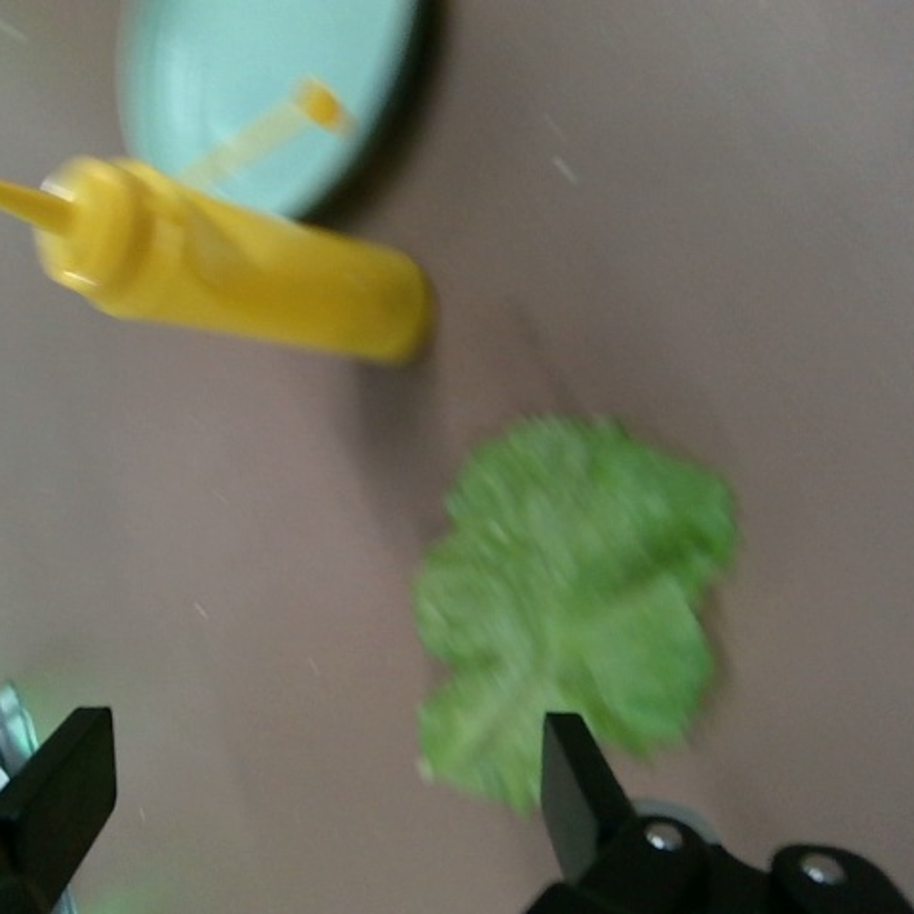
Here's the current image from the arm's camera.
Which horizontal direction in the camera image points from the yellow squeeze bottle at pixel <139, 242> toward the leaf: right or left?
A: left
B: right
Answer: B: right
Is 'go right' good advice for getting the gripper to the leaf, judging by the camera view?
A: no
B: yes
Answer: B: yes
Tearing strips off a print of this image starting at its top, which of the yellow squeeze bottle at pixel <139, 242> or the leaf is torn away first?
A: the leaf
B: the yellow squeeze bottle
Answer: B: the yellow squeeze bottle
